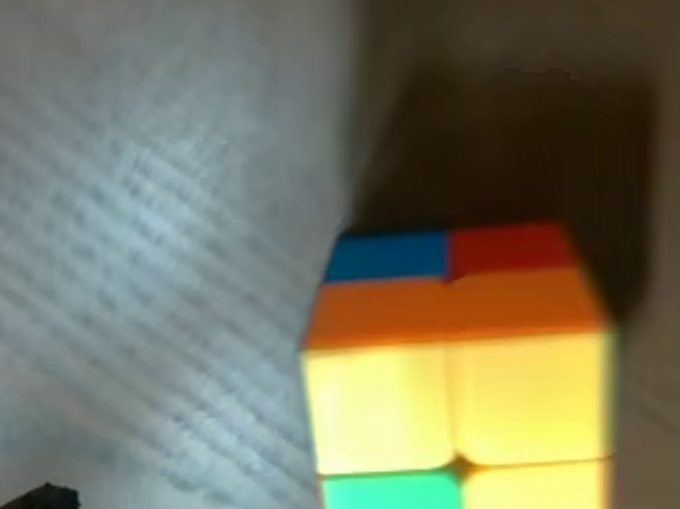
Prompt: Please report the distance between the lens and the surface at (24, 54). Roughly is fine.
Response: approx. 160 millimetres

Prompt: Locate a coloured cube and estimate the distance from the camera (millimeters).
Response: (463, 402), 122 millimetres

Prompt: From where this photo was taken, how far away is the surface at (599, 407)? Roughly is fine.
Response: approx. 120 millimetres

